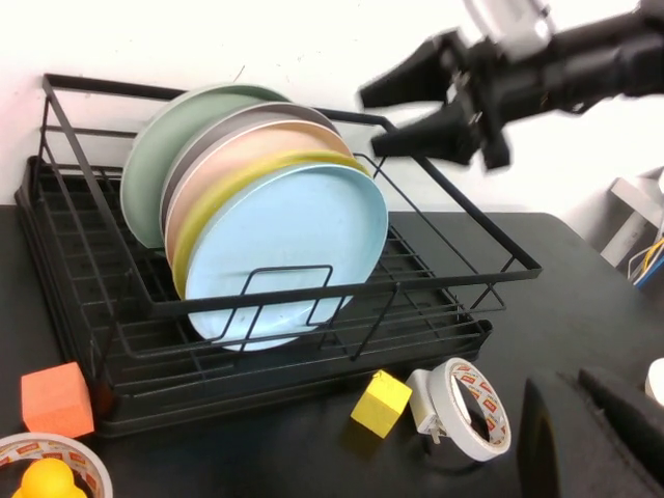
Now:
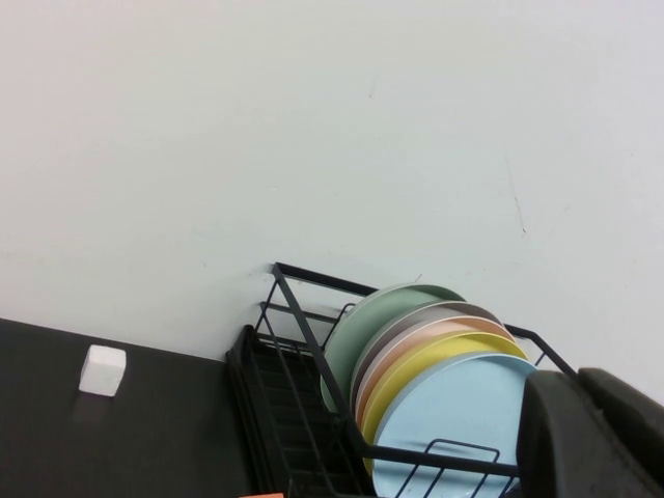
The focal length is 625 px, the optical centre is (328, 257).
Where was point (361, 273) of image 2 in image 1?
[165, 74]
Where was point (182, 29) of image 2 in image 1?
out of view
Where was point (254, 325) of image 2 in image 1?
[38, 155]
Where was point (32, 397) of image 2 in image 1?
out of view
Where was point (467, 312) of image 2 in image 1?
[285, 115]
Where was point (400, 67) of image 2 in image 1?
out of view
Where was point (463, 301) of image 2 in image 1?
[282, 100]
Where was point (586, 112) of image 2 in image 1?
out of view
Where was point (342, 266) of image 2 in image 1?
[138, 67]
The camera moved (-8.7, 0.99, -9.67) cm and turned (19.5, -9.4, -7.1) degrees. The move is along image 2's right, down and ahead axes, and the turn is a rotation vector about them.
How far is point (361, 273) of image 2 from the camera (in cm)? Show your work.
In image 1: (165, 74)
Lens distortion: small
Corrected for the turn = (165, 74) rotated by (-19.5, 9.4, 7.1) degrees = (285, 282)
Disparity in x = 285 − 361 = -76 px
Pixels from centre = 285 − 328 = -43 px
Depth = (focal length × move right − pixels from centre × move ahead) / disparity = (625 × (-8.7) − (-43) × (-9.67)) / (-76) = (-5437.5 − 415.81) / (-76) = -5853.31 / (-76) = 77.0 cm
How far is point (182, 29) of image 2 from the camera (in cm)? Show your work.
In image 1: out of view, so can't triangulate
Estimated depth ≈ 60.7 cm
